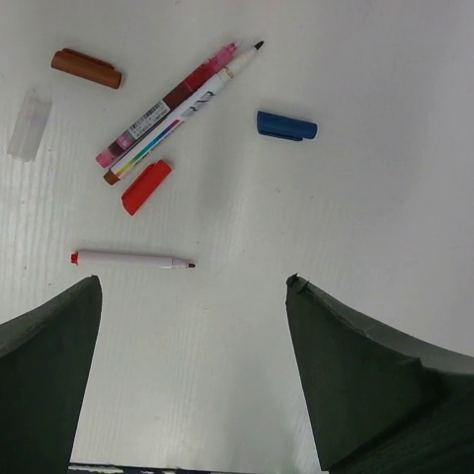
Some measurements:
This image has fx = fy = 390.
If the brown cap @ x=86, y=68 were pushed directly away from the blue cap @ x=286, y=125, would it move to the right or left in the image? Answer in JSON. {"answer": "left"}
Sorting the image centre and the pink pen @ x=165, y=104 by x descending, which comes first, the object or the centre? Answer in JSON. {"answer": "the centre"}
After a left-right flip of the picture, where would the thin red-tipped pen @ x=133, y=260 sit relative to the blue cap @ x=286, y=125: right or left? Answer in JSON. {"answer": "right"}
If the gripper pushed the thin red-tipped pen @ x=133, y=260 sideways away from itself, which way would the thin red-tipped pen @ x=133, y=260 slide, right or left, from the camera's view? Answer in JSON. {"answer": "left"}
